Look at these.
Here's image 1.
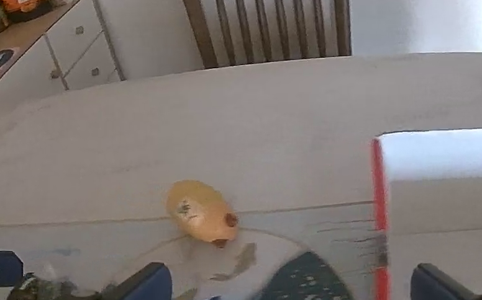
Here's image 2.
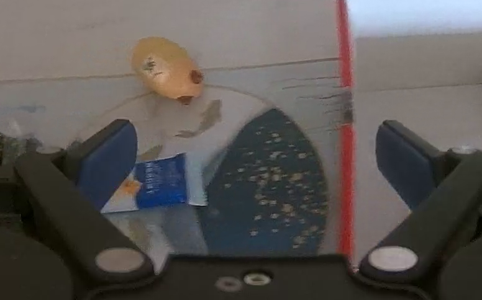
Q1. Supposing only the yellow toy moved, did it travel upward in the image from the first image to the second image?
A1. Yes.

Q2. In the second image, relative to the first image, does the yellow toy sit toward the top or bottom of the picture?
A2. Top.

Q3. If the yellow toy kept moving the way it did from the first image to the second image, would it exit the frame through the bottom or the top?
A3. The top.

